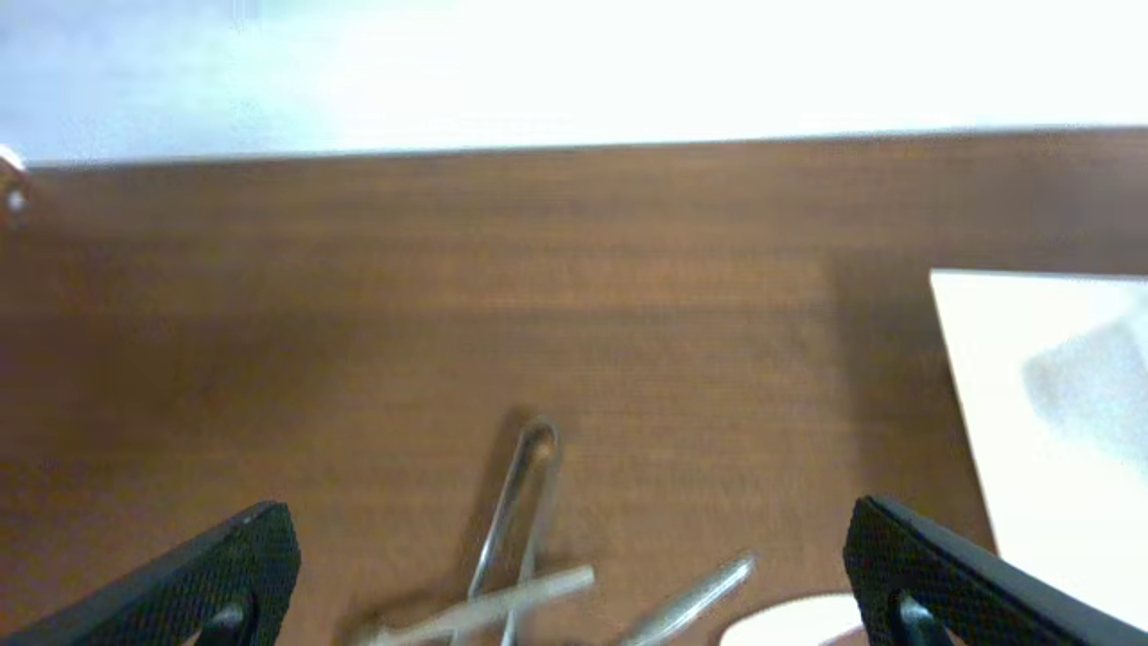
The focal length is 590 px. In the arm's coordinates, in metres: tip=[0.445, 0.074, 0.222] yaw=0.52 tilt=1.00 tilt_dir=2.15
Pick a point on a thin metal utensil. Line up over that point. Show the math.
Thin metal utensil: at (521, 521)
Going straight down, the gripper lands at: (611, 627)
Offset right in the image ≈ -0.048 m
Offset up in the image ≈ 0.052 m
Image right, in the arm's axes = (cos(yaw), sin(yaw)) = (cos(0.52), sin(0.52)) = (0.868, 0.497)
Image up, in the arm's axes = (-sin(yaw), cos(yaw)) = (-0.497, 0.868)
Move = offset right × image right + offset up × image up = -0.048 × (0.868, 0.497) + 0.052 × (-0.497, 0.868) = (-0.068, 0.021) m
New position = tip + move = (0.445, 0.074) + (-0.068, 0.021) = (0.377, 0.095) m
Distance to move = √((-0.068)² + 0.021²) = 0.071 m
Already lined up (within 0.02 m)? 0.071 ≥ 0.02, so no
